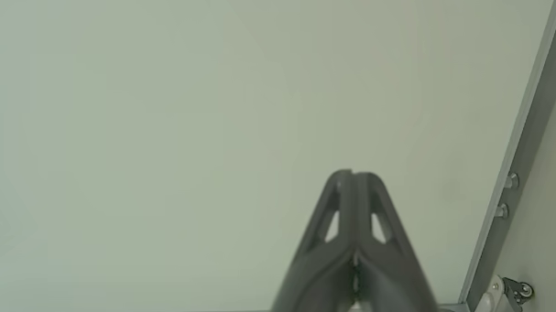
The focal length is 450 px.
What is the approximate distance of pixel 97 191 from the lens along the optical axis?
3.069 ft

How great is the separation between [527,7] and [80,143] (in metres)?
0.826

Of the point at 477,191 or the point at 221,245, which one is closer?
the point at 477,191

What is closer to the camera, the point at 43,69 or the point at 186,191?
the point at 43,69

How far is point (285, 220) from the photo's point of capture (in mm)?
967

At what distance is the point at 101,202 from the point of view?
3.121ft

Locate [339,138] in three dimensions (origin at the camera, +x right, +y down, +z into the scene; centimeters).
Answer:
(11.7, -3.3, 84.9)

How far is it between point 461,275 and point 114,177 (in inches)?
31.97

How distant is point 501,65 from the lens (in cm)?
75.2

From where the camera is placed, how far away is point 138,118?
0.843m

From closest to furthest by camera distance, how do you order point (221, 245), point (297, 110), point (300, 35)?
point (300, 35)
point (297, 110)
point (221, 245)

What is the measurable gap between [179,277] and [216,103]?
0.462 meters

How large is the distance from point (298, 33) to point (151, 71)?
0.258 metres

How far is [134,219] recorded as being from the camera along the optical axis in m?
0.974

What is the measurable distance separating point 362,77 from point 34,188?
2.201 feet

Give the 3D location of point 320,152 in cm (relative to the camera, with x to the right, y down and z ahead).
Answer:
(8.2, -0.6, 86.9)

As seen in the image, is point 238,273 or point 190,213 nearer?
point 190,213

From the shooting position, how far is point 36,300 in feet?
3.685

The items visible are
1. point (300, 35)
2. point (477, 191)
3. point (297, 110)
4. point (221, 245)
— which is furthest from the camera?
point (221, 245)

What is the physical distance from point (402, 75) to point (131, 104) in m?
0.482

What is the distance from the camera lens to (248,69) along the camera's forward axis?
2.566 ft

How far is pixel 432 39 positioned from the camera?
73.4 cm

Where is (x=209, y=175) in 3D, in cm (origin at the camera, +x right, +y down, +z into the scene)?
(-13.3, 3.8, 90.7)
